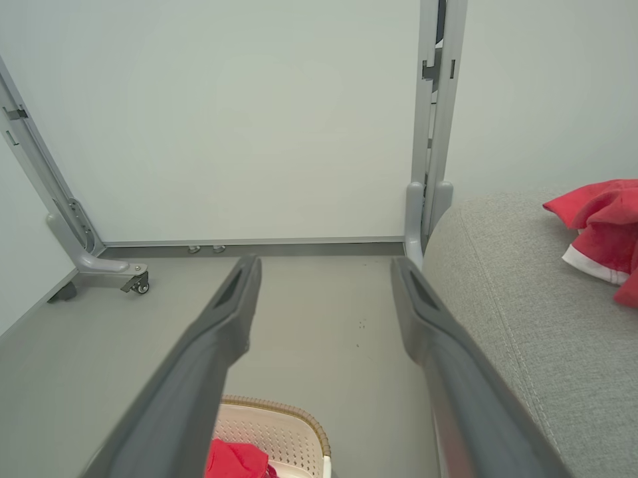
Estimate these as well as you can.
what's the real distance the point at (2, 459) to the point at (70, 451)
0.14 m
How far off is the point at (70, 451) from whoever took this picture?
0.58 m
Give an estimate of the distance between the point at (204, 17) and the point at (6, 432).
0.94 m
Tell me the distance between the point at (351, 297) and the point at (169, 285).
0.53 m
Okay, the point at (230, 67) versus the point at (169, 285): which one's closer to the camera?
The point at (230, 67)
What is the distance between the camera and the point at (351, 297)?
0.83 m
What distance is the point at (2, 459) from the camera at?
0.58 m
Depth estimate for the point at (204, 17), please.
0.65 m
